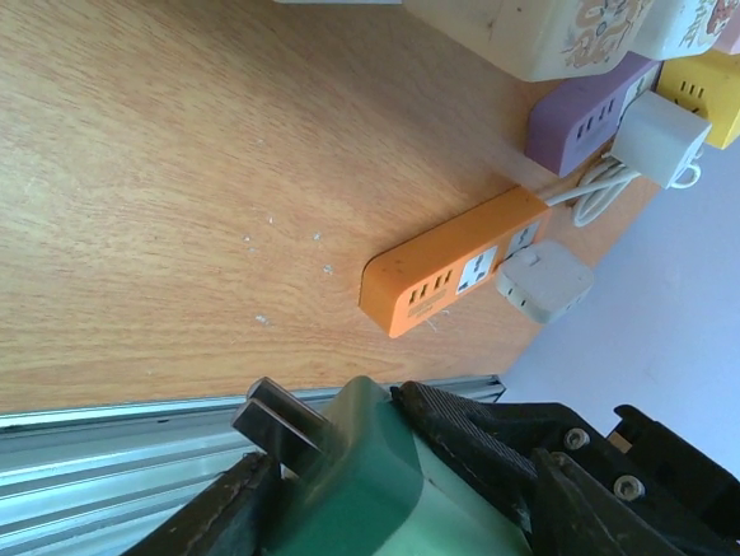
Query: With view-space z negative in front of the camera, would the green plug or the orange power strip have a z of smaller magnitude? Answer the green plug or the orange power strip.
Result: The green plug
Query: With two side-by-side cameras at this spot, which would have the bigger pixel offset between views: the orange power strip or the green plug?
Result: The green plug
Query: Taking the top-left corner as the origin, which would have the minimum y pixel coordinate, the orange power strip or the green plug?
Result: The orange power strip
